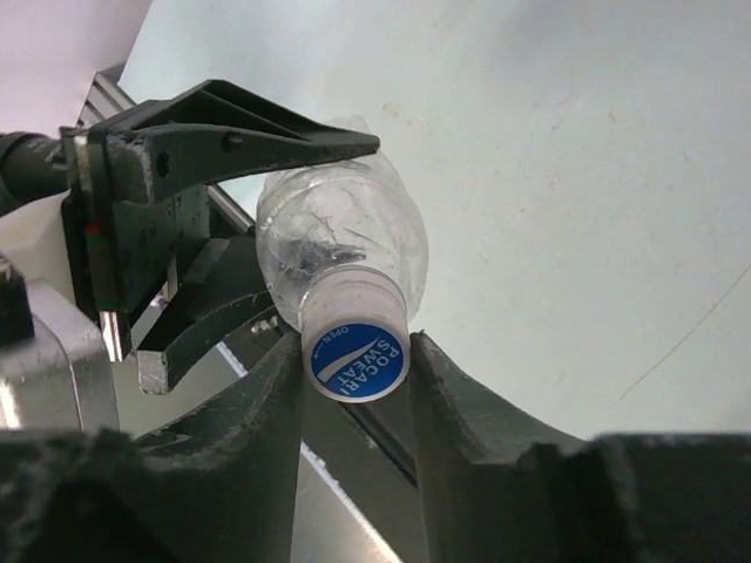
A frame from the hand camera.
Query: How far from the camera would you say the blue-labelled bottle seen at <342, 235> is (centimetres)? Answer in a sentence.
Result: From where the picture was taken, the blue-labelled bottle seen at <342, 235> is about 17 centimetres away.
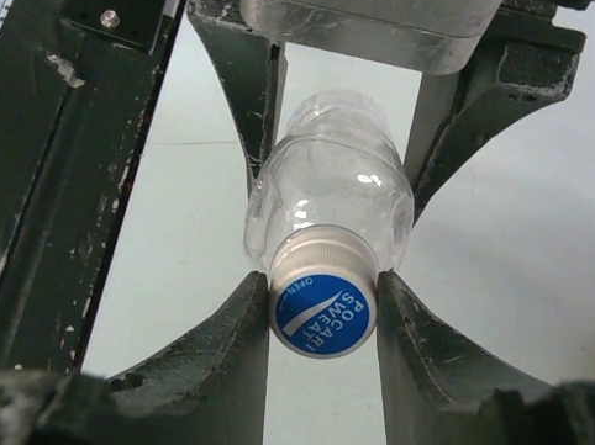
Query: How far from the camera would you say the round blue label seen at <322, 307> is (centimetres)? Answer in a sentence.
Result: From where the picture was taken, the round blue label seen at <322, 307> is about 13 centimetres away.
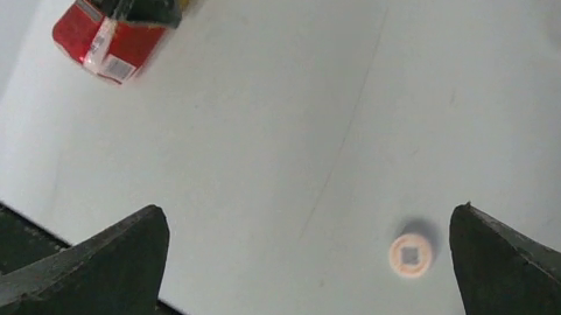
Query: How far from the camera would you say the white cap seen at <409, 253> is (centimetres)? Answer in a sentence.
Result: From where the picture was taken, the white cap seen at <409, 253> is about 34 centimetres away.
